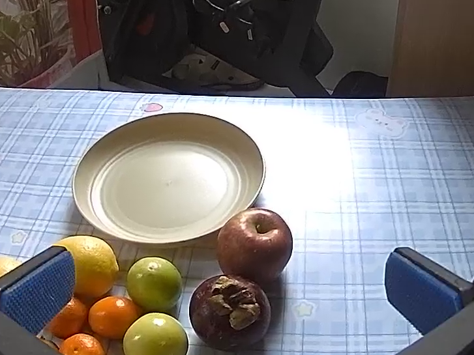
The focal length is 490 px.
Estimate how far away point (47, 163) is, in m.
0.525
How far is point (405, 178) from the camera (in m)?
0.477
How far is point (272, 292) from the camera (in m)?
0.381
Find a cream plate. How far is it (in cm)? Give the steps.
Pixel: (169, 187)
Opposite edges: (76, 205), (261, 152)
Span in the image = √((261 − 76)² + (205 − 152)²) = 192 px
Physical span ≈ 18.4 cm
Depth = focal length × physical span / span in the image = 490 × 18.4 / 192 = 47.0 cm
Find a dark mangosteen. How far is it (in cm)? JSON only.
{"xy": [229, 312], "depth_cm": 31.1}
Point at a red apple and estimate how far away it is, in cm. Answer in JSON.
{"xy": [253, 243], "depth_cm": 35.6}
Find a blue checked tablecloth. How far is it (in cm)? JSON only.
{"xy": [426, 184], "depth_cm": 46.8}
